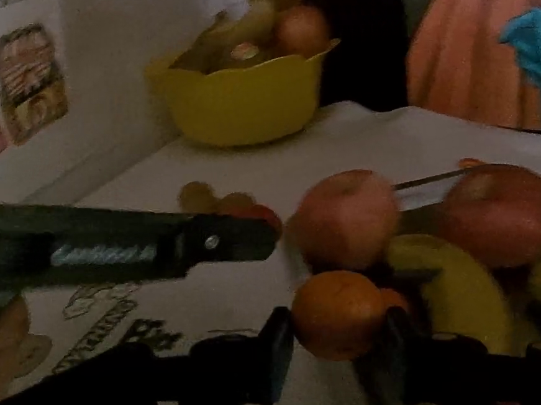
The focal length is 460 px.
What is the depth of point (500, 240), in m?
0.247
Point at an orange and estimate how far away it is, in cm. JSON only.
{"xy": [340, 314], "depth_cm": 13.6}
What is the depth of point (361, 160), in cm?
45.4
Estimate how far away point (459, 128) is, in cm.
52.2
